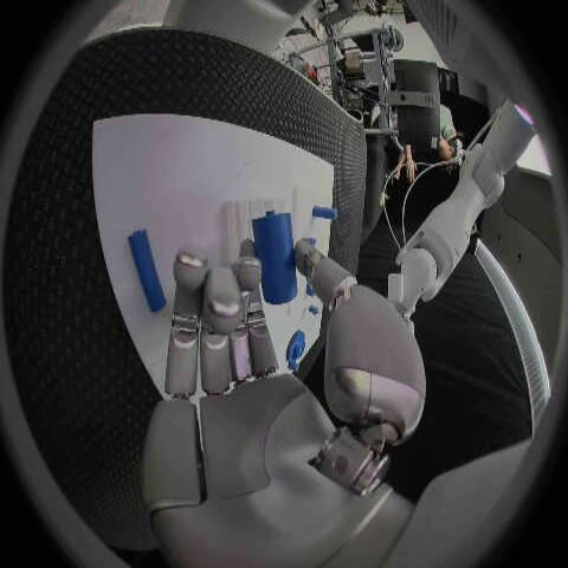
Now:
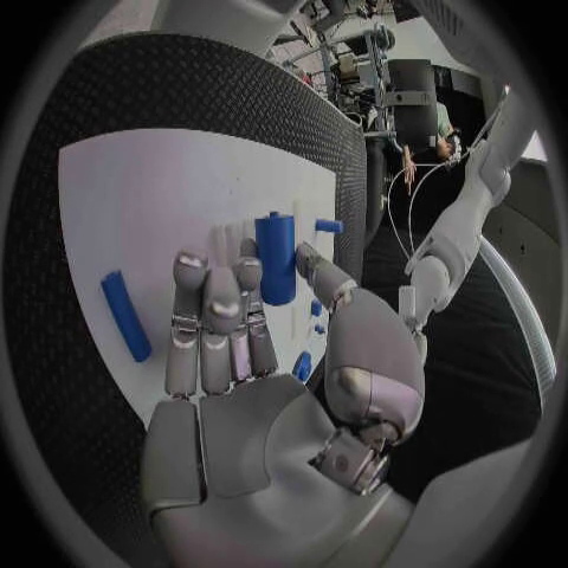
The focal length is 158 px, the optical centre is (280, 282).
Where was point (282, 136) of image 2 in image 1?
[285, 129]
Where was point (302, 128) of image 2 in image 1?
[304, 122]
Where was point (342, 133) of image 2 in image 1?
[343, 128]
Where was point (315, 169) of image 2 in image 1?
[315, 161]
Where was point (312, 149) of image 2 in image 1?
[313, 142]
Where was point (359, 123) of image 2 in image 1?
[360, 120]
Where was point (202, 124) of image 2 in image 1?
[218, 115]
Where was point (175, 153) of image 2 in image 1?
[194, 138]
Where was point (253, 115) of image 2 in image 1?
[261, 109]
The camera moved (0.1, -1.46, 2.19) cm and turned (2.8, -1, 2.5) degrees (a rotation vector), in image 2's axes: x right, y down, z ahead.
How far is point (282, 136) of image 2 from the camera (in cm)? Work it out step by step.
In image 1: (285, 129)
Lens distortion: too large to triangulate
Depth ≈ 16.6 cm
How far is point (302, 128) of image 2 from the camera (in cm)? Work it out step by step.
In image 1: (304, 122)
Lens distortion: small
Corrected for the turn = (304, 122) rotated by (-2.8, 1, -2.5) degrees = (299, 136)
Shift in y = 136 - 128 = 8 px, too small to triangulate
Depth ≈ 19.0 cm
